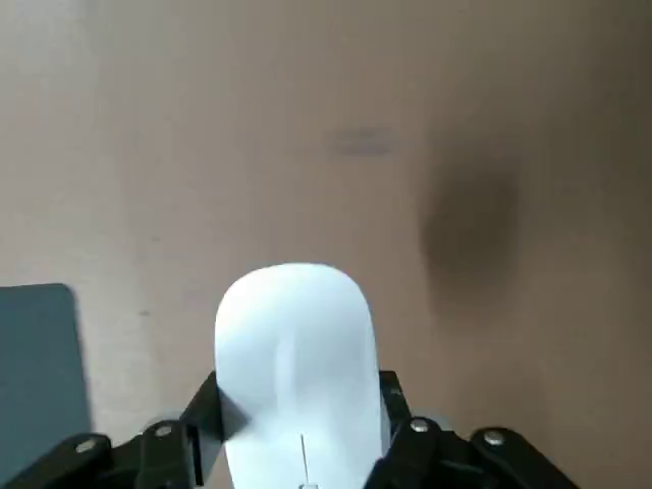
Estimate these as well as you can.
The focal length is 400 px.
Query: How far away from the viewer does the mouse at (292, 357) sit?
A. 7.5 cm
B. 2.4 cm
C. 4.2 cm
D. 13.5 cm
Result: D.
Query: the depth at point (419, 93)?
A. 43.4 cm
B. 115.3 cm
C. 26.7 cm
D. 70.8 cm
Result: C.
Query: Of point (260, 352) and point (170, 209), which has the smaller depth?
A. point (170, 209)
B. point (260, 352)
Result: B.
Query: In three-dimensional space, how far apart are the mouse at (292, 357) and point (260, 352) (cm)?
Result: 1.1 cm
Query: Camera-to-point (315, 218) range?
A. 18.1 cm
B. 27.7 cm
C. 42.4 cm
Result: B.
